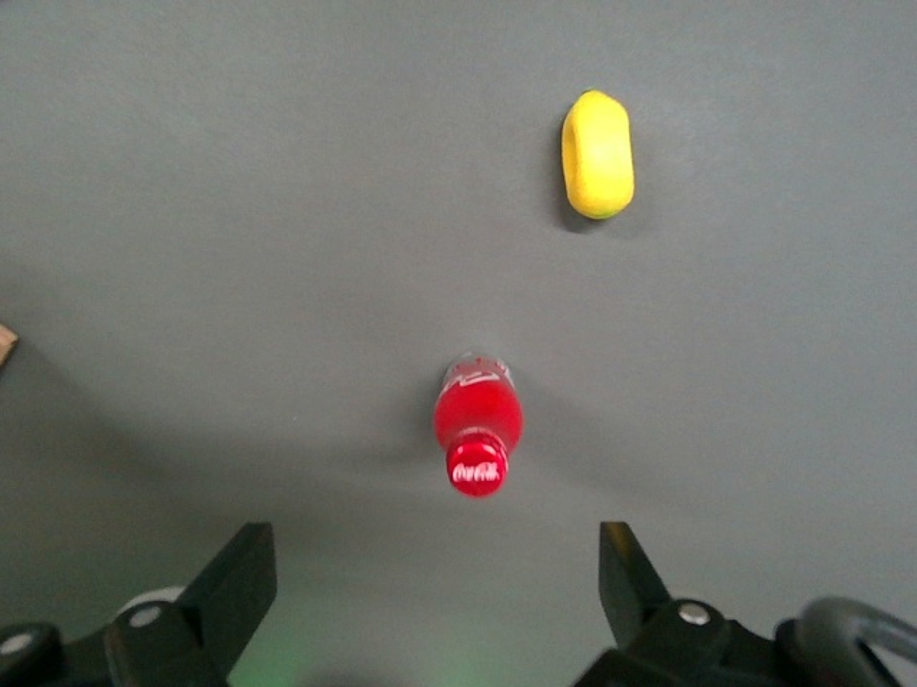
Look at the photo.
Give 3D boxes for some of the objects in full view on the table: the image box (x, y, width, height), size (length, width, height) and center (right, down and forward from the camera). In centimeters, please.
red coca-cola bottle: [434, 354, 89, 143]; [4.6, 3.9, 19.0]; [1.1, 3.4, 33.6] cm

